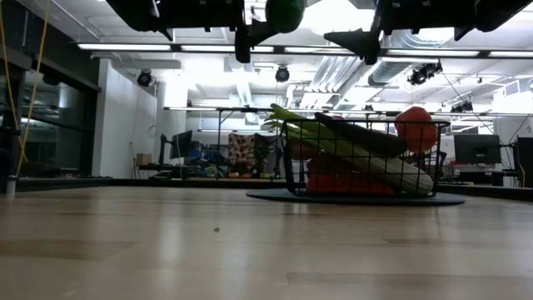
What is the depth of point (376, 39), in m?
0.480
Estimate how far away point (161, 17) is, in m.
0.437
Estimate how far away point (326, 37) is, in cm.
48.2
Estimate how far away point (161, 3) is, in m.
0.437
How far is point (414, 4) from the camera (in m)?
0.406
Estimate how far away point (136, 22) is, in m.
0.438
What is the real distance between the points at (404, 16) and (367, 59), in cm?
8.9
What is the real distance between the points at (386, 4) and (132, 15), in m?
0.387
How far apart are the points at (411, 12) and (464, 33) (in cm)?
8.7
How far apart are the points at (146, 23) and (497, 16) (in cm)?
54.0
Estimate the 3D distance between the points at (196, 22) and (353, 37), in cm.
27.1
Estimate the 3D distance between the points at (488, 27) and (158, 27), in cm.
52.5
